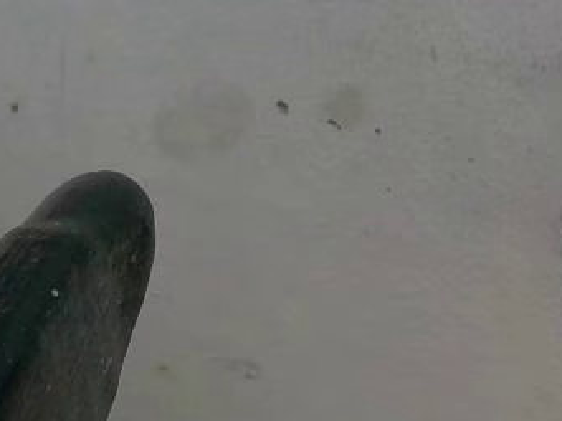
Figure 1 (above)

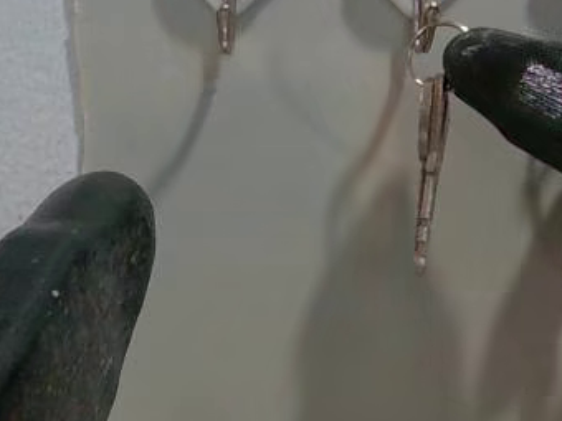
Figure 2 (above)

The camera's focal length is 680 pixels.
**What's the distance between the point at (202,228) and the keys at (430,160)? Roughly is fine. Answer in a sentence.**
distance from the point at (202,228) to the keys at (430,160) is roughly 3 inches

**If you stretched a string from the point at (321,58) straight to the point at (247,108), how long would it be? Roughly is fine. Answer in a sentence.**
distance from the point at (321,58) to the point at (247,108) is roughly 1 inch

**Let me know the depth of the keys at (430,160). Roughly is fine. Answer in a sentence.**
Looking through the camera, the keys at (430,160) are about 9 inches away.

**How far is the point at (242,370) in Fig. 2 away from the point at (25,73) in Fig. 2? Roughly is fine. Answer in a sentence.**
A string stretched from the point at (242,370) in Fig. 2 to the point at (25,73) in Fig. 2 would measure 5 inches.

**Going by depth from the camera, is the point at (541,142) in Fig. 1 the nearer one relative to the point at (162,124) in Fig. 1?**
Yes

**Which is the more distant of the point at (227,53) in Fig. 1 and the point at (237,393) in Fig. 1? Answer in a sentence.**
When the point at (227,53) in Fig. 1 and the point at (237,393) in Fig. 1 are compared by camera distance, the farther is the point at (237,393) in Fig. 1.

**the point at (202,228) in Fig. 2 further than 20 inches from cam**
No

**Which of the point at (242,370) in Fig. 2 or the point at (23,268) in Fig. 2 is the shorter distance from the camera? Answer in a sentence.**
Between the point at (242,370) in Fig. 2 and the point at (23,268) in Fig. 2, the lens is nearest to the point at (23,268) in Fig. 2.

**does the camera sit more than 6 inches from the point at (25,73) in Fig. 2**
Yes

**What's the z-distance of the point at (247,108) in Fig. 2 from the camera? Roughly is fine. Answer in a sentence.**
The point at (247,108) in Fig. 2 has a depth from the camera of 9 inches.

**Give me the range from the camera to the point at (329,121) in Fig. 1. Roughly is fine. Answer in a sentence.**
The z-distance from the camera to the point at (329,121) in Fig. 1 is 15 inches.

